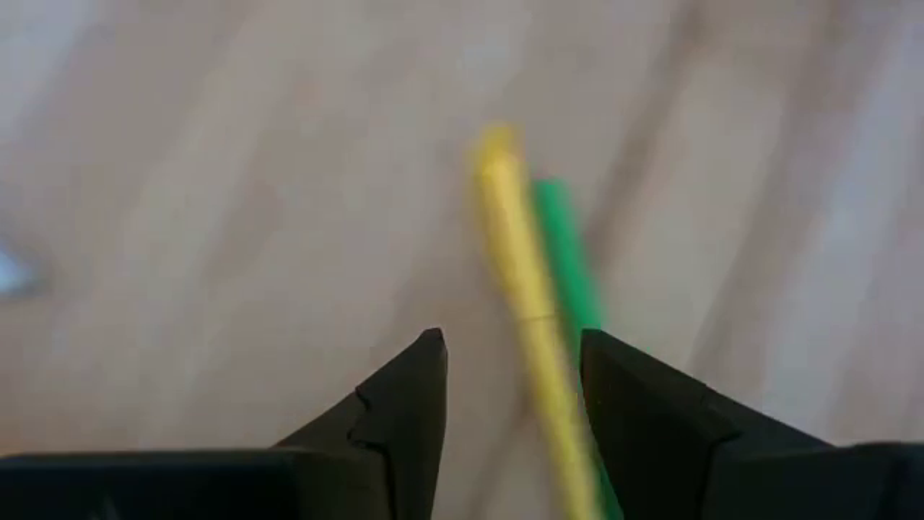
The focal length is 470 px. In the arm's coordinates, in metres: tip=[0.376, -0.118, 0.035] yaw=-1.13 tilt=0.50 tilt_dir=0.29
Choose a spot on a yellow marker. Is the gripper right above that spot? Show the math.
Yellow marker: at (523, 289)
Where the gripper would land: (490, 343)
Error right in the picture ≈ 0.009 m
Error up in the picture ≈ 0.015 m
Picture right, in the arm's axes = (cos(yaw), sin(yaw)) = (cos(-1.13), sin(-1.13)) = (0.427, -0.904)
Picture up, in the arm's axes = (-sin(yaw), cos(yaw)) = (0.904, 0.427)
Move = error right × picture right + error up × picture up = 0.009 × (0.427, -0.904) + 0.015 × (0.904, 0.427) = (0.017, -0.002) m
Goal = tip + move = (0.376, -0.118) + (0.017, -0.002) = (0.393, -0.120) m
Length of the move = √(0.017² + (-0.002)²) = 0.017 m
Lined up (within 0.02 m)? 0.017 < 0.02, so yes
